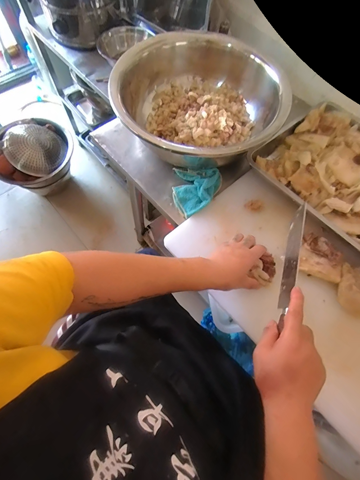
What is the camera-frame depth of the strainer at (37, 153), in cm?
126.4
